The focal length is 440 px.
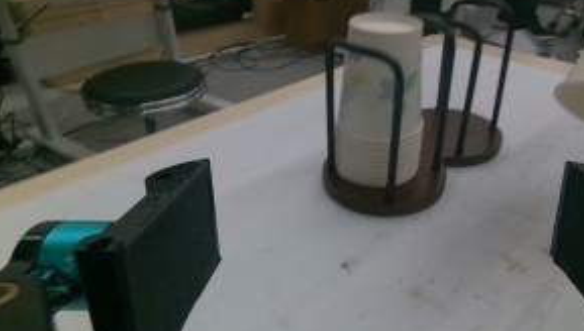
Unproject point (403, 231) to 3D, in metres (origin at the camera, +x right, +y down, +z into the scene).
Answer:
(0.084, 0.050, 0.322)

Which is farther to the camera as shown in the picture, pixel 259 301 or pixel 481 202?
pixel 481 202

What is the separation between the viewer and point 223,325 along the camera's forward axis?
0.263 meters

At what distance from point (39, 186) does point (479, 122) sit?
43.6cm

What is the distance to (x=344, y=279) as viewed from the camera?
0.286 metres

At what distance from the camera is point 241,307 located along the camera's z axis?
27.3 centimetres

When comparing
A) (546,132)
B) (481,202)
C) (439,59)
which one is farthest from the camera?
(439,59)

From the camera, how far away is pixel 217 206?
0.367 metres

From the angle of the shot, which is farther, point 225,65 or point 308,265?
point 225,65

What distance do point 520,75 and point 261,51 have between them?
2.195m

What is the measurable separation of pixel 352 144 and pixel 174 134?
0.826 ft

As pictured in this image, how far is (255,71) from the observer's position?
7.754ft

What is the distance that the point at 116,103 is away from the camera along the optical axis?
1.097 meters

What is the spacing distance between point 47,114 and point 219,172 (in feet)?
4.795

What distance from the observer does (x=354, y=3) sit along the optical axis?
2550 mm

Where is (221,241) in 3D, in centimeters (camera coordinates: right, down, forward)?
(-5.1, 5.6, 32.9)

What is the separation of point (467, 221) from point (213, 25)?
2496 millimetres

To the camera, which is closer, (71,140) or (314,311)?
(314,311)

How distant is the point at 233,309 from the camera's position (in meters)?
0.273

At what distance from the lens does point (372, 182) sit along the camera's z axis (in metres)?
0.349

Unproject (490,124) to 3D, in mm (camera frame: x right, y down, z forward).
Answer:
(207, -43, 437)

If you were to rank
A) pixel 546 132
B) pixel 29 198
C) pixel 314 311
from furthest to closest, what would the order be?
pixel 546 132 → pixel 29 198 → pixel 314 311

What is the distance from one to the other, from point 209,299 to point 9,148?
1749 mm
